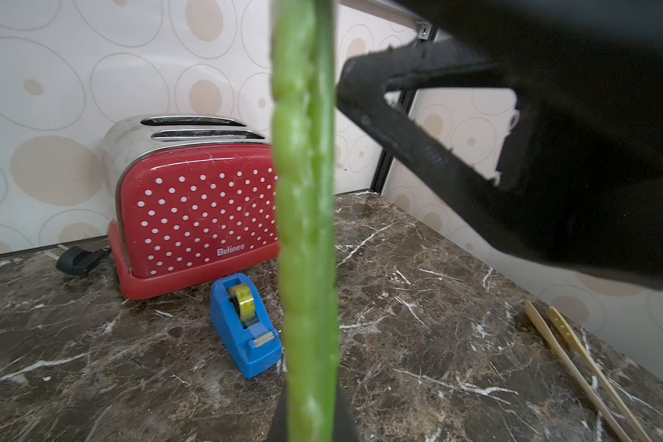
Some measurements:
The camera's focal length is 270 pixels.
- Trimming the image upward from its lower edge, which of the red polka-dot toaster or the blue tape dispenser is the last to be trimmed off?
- The red polka-dot toaster
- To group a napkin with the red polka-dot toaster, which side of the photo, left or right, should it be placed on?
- Left
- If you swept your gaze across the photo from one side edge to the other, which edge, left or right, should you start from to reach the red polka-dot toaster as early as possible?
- Left
